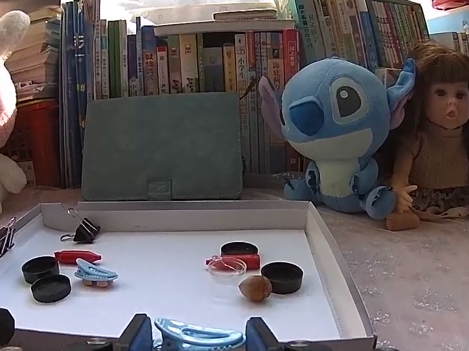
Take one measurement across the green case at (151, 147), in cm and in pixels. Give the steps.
Physical size ≈ 21.3 cm
Edges: (83, 149), (240, 145)
Size in the image = √((240 - 83)² + (149 - 145)²) = 157 px
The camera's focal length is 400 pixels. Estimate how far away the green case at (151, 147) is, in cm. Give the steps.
Distance = focal length · physical size / size in the image = 400 · 21.3 / 157 = 54.3 cm
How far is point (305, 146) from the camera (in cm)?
45.2
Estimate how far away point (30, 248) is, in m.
0.38
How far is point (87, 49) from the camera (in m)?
0.52
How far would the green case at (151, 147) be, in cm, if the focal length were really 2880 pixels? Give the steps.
Distance = focal length · physical size / size in the image = 2880 · 21.3 / 157 = 390.7 cm
